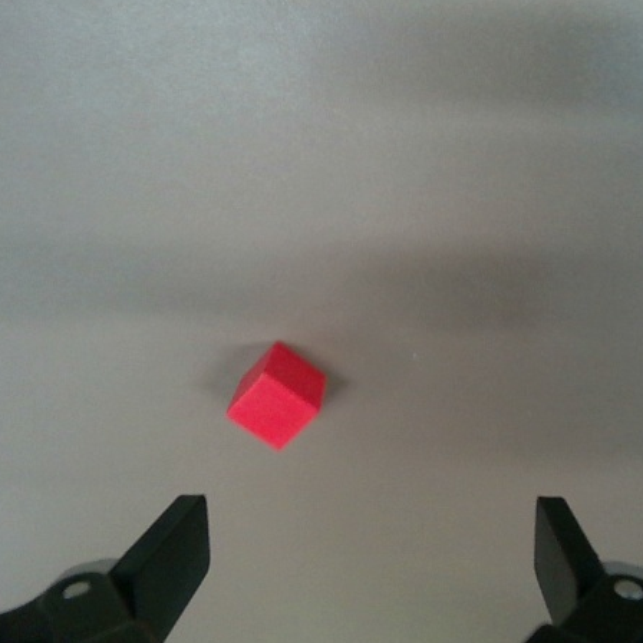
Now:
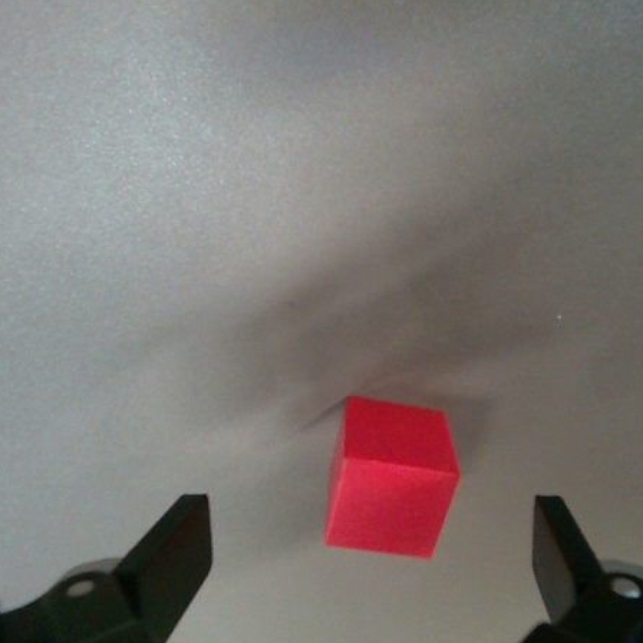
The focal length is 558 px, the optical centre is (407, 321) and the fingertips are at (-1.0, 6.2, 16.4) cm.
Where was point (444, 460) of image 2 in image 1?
[314, 400]
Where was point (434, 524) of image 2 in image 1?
[290, 433]
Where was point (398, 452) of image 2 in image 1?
[293, 385]
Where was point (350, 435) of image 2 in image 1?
[270, 363]
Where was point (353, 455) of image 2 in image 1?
[269, 375]
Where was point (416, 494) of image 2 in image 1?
[289, 412]
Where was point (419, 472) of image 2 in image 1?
[297, 401]
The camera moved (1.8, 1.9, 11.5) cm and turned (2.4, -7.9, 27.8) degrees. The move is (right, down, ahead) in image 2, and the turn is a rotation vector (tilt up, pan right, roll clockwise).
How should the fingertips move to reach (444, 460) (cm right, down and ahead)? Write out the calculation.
Match in image 1: (314, 400)
Lens distortion: too large to triangulate
Depth by eye ~ 17.0 cm
Right of the camera = (x - centre x) * depth / focal length = (444 - 407) * 17.0 / 558 = 1.1 cm
Down from the camera = (y - centre y) * depth / focal length = (460 - 321) * 17.0 / 558 = 4.2 cm
Offset = (right, down, depth) - fingertips = (1.1, 4.2, 17.0) - (-1.0, 6.2, 16.4) = (2.1, -2.0, 0.6) cm
Between the fingers? no
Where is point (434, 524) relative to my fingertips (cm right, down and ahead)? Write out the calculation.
Match in image 1: (290, 433)
Lens distortion: small
Without the rotation = (290, 433) rotated by (-2.4, 7.9, -27.8) degrees = (436, 479)
Shift in y = 479 - 524 = -45 px
Pixels from centre = 479 - 321 = 158 px
Depth = (focal length * move down - pixels from centre * move ahead) / shift = (558 * 1.9 - 158 * 11.5) / (-45) = (1060.2 - 1817) / (-45) = -756.8 / (-45) = 16.8 cm
Right of the camera = (x - centre x) * depth / focal length = (434 - 407) * 16.8 / 558 = 0.8 cm
Down from the camera = (y - centre y) * depth / focal length = (524 - 321) * 16.8 / 558 = 6.1 cm
Offset = (right, down, depth) - fingertips = (0.8, 6.1, 16.8) - (-1.0, 6.2, 16.4) = (1.8, -0.1, 0.4) cm
Between the fingers? yes
